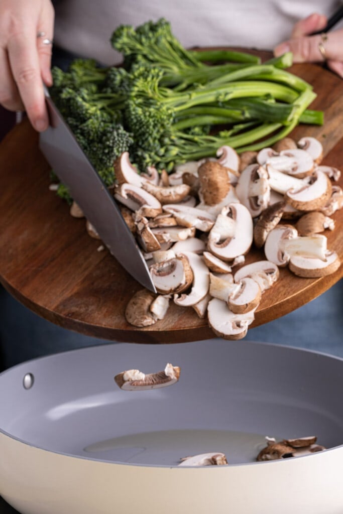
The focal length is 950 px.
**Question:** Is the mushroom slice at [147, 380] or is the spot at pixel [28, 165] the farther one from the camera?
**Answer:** spot at pixel [28, 165]

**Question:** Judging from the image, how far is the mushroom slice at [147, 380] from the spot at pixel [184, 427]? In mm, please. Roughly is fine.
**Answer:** 54

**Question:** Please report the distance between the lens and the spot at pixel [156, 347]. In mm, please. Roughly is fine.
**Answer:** 758

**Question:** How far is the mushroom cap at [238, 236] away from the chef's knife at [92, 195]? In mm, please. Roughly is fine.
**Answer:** 129

